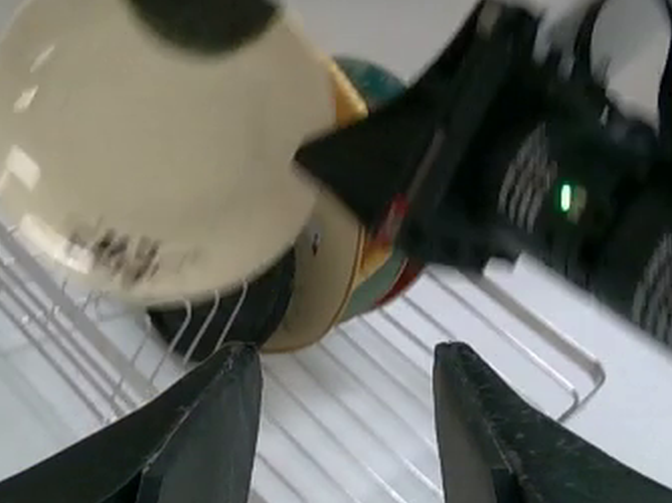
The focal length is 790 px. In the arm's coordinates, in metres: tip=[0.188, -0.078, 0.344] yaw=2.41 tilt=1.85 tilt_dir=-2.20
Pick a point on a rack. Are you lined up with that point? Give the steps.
Rack: at (349, 499)
Spot straight below the gripper: below the picture
Offset right in the picture: about 0.104 m
Offset up in the picture: about 0.259 m
Picture right, in the arm's axes = (cos(yaw), sin(yaw)) = (cos(2.41), sin(2.41)) = (-0.744, 0.668)
Picture up, in the arm's axes = (-sin(yaw), cos(yaw)) = (-0.668, -0.744)
Move = offset right * picture right + offset up * picture up = 0.104 * (-0.744, 0.668) + 0.259 * (-0.668, -0.744) = (-0.250, -0.123) m
Goal = tip + move = (0.188, -0.078) + (-0.250, -0.123) = (-0.062, -0.201) m
Distance to move = sqrt((-0.250)^2 + (-0.123)^2) = 0.279 m
Lined up (within 0.02 m)? 0.279 >= 0.02, so no
